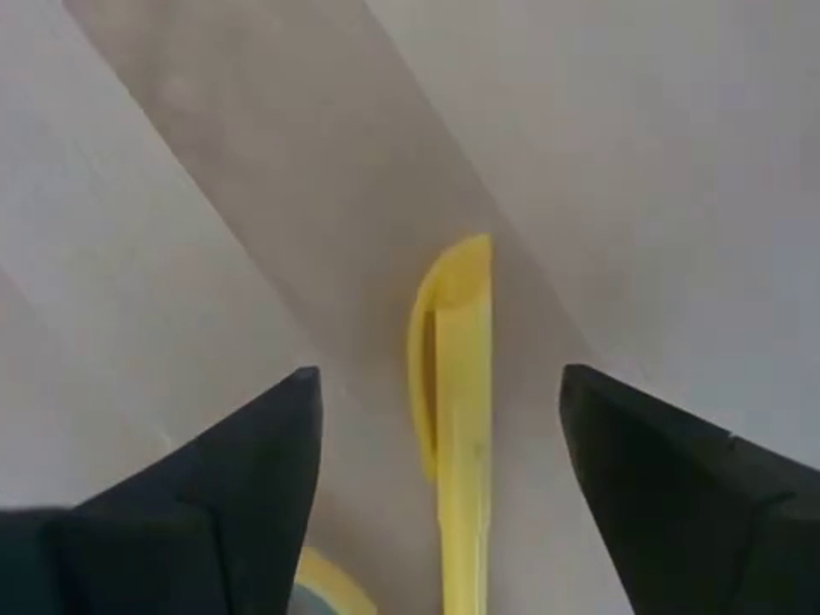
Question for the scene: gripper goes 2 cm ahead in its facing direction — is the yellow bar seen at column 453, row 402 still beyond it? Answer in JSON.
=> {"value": false}
